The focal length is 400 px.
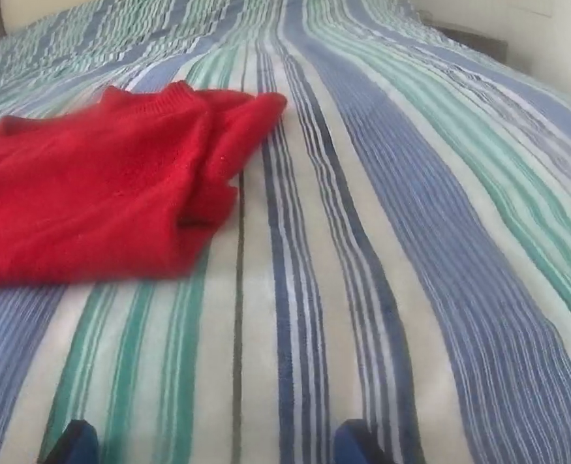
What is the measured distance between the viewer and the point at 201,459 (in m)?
0.091

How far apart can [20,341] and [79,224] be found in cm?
5.9

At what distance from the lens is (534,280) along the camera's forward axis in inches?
6.02

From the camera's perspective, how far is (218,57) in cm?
48.4

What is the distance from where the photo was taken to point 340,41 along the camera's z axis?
60.1 centimetres

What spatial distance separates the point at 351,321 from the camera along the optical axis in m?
0.134

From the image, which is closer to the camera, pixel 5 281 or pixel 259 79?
pixel 5 281

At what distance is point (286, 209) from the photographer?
19.1cm

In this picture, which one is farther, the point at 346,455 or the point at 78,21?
the point at 78,21

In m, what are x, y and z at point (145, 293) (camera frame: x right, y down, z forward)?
(-0.054, 0.023, 0.148)

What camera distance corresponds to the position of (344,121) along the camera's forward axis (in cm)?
27.9

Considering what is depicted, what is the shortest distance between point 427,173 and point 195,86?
0.245 metres

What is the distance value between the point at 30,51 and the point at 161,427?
5.102 feet

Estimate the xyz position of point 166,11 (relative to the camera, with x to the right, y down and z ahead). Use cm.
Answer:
(-35.3, -77.4, 119.2)

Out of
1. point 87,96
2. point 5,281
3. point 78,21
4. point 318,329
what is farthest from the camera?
point 78,21

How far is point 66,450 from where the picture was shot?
74 mm

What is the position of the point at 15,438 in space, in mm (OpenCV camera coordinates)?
(-85, 62, 94)

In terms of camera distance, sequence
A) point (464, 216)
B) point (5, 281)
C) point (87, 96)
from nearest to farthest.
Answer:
point (5, 281), point (464, 216), point (87, 96)

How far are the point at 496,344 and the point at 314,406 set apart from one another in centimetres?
7.1

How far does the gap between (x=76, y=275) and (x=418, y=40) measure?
2.230ft

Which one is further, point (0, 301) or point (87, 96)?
point (87, 96)

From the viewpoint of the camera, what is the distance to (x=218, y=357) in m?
0.119

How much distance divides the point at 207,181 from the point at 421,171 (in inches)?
4.67
